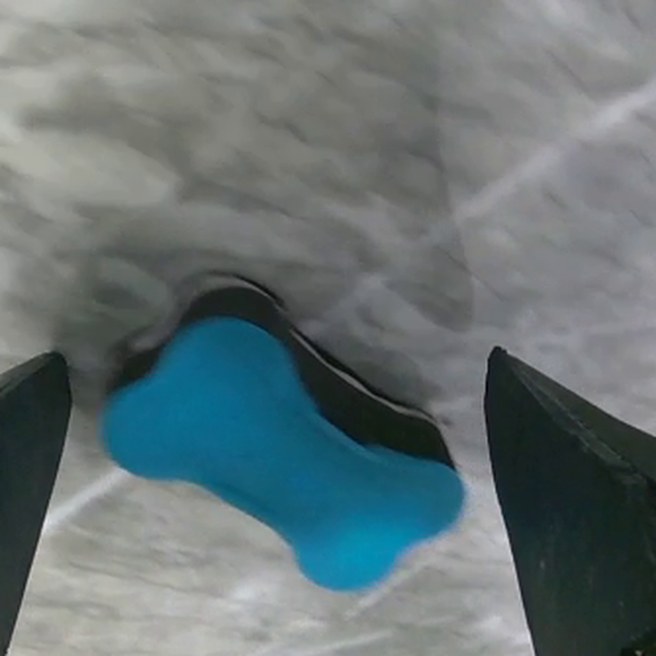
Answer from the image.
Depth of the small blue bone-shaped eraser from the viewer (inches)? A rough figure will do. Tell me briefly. The depth is 5 in.
